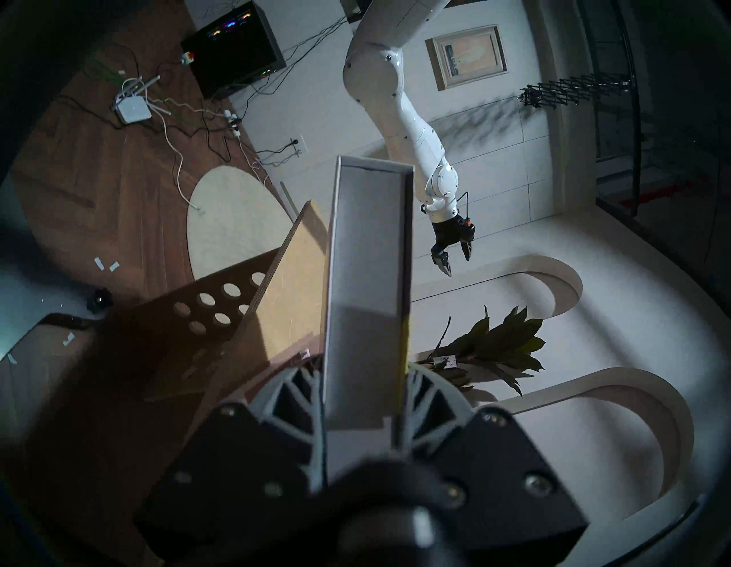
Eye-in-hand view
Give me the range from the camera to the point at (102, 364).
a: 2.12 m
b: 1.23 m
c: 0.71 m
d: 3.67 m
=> c
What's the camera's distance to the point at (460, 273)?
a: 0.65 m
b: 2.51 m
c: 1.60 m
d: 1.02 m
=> b
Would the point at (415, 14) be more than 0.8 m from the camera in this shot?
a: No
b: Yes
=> a
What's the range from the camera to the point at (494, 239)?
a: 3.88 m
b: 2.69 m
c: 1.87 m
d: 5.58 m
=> b
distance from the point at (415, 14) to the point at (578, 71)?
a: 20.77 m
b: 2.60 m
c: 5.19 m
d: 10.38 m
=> b
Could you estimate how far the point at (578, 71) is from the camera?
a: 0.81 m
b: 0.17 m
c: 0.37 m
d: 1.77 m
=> d
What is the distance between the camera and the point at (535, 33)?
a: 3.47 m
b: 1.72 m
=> b
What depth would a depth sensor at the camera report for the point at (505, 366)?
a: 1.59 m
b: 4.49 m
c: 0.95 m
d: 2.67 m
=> a
